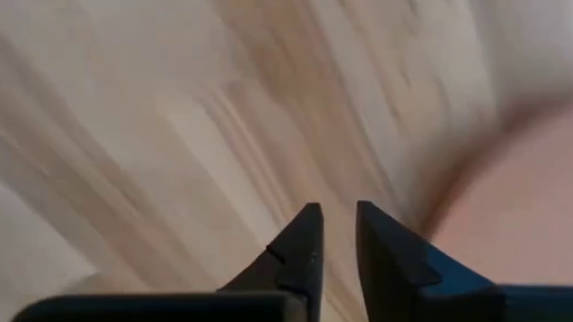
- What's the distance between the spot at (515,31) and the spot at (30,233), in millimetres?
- About 252 millimetres apart.
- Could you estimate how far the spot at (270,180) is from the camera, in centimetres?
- It's roughly 18.1 centimetres from the lens.
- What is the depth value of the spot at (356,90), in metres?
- The depth is 0.159 metres.
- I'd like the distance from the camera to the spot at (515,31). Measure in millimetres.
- Looks like 146 millimetres.
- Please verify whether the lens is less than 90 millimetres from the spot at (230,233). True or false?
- false
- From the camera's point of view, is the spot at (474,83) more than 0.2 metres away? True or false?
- false
